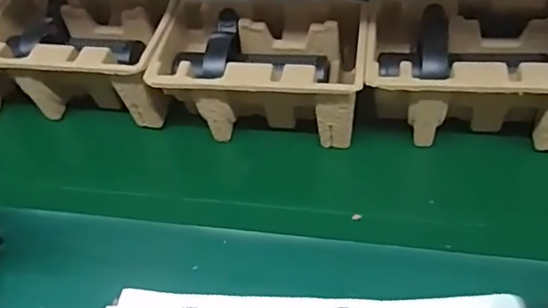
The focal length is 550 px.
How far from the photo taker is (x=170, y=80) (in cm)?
57.8

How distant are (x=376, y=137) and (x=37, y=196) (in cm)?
46.4

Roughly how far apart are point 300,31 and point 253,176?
7.01 inches

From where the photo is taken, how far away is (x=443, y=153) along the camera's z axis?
619 mm

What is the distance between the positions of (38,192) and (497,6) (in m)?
0.622

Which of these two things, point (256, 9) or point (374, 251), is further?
point (256, 9)

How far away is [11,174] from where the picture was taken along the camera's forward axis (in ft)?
2.518

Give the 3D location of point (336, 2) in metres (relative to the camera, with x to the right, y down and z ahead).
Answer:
(0.071, -0.172, 0.627)

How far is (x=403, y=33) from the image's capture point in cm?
62.7

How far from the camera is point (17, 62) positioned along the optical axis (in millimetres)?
615

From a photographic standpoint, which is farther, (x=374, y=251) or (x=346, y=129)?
(x=346, y=129)

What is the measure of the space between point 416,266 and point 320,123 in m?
0.181

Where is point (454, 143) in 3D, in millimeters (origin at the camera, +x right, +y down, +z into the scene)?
(203, -12, 624)

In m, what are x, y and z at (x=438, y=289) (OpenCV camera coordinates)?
(0.150, 0.124, 0.503)

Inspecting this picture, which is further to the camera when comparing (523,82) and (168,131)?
(168,131)

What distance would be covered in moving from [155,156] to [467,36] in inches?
15.05

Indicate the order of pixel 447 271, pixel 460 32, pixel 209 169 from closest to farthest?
pixel 447 271
pixel 460 32
pixel 209 169

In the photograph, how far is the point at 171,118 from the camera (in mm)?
674

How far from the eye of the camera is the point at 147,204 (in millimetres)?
657

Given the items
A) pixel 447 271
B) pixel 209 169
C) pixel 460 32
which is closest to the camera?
pixel 447 271

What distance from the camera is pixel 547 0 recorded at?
1.935ft

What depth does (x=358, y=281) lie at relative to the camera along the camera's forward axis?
1.755ft

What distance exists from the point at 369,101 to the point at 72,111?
38.3 centimetres
